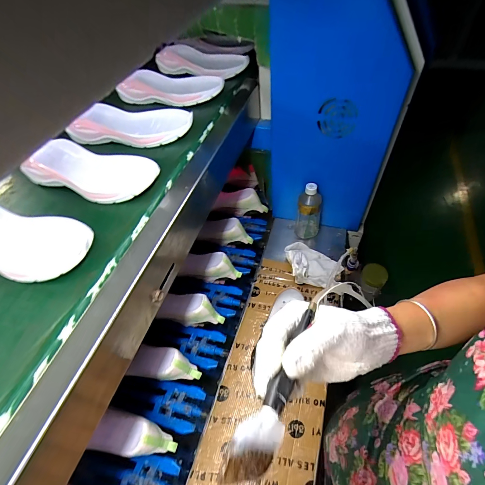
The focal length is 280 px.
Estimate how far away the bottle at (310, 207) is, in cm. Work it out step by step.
Opposite edges: (312, 182), (305, 239)
Real size across the view ≈ 16.6 cm
Size in the image = √((312 − 305)² + (239 − 182)²) = 57 px
Distance from the camera = focal length × real size ÷ size in the image = 280 × 16.6 ÷ 57 = 81.5 cm
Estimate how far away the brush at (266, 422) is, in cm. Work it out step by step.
Opposite edges: (314, 303), (224, 483)
Real size across the view ≈ 16.5 cm
Size in the image = √((314 − 224)² + (483 − 303)²) = 201 px
Distance from the camera = focal length × real size ÷ size in the image = 280 × 16.5 ÷ 201 = 23.0 cm
